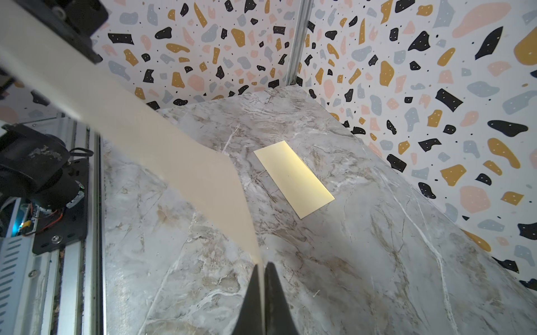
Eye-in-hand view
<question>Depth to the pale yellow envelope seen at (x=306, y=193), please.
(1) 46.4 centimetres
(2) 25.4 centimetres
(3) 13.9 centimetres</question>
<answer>1</answer>
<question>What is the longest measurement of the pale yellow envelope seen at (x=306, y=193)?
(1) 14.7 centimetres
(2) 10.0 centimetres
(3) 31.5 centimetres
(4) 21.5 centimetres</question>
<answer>4</answer>
